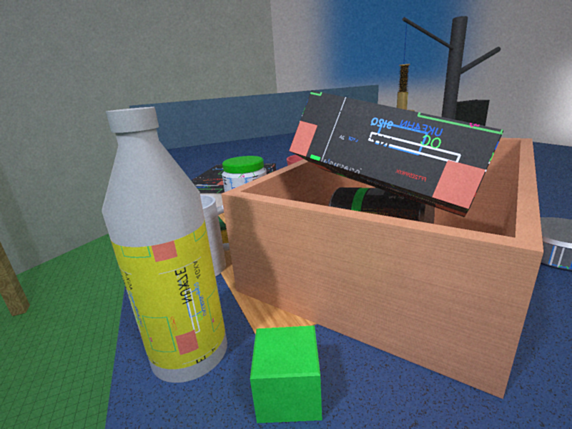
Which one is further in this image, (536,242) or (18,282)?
(18,282)

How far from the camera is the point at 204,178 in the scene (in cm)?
71.7

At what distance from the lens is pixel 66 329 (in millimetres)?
1704

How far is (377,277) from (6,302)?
233.3cm

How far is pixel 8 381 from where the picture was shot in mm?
1414

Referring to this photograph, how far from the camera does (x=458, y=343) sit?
9.05 inches

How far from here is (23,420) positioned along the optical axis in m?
1.236

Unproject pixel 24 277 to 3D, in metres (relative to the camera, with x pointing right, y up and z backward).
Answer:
(-1.867, -0.452, -2.248)

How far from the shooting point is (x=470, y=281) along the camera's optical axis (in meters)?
0.209

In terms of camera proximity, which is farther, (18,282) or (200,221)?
(18,282)

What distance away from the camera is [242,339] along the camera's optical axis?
0.977 feet

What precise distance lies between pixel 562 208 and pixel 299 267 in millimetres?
500

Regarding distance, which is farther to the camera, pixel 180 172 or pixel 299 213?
pixel 299 213

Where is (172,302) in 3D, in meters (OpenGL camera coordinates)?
(-0.083, -0.064, -0.230)

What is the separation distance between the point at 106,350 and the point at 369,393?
1696 millimetres

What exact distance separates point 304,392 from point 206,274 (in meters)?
0.110

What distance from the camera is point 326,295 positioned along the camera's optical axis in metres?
0.288
